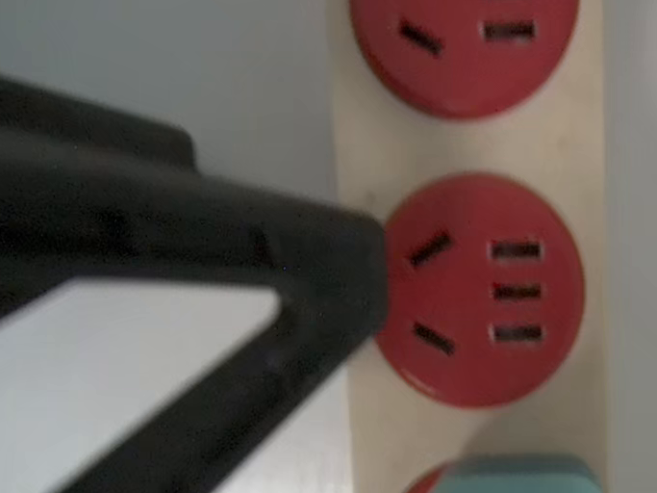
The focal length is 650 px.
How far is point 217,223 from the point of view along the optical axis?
7.2cm

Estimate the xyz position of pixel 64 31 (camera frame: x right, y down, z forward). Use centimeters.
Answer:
(-5.1, -4.1, 16.7)

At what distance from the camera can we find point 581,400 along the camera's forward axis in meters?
0.102

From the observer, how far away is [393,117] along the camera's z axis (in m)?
0.113

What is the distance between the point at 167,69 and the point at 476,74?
0.077 m

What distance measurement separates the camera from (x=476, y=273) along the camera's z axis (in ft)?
0.349

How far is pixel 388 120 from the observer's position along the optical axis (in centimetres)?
11.4

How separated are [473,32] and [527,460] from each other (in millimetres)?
67

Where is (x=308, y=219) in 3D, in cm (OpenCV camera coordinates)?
(-0.1, -0.3, 8.1)

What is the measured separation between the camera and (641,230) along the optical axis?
0.126 meters

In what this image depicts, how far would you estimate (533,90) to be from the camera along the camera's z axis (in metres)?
0.104

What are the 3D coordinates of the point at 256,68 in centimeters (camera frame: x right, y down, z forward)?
(-1.3, -3.4, 15.4)

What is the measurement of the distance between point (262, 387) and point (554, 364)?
4.9cm

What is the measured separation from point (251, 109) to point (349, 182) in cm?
4.5

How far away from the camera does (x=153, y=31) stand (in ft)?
0.528

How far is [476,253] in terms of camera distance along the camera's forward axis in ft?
0.349
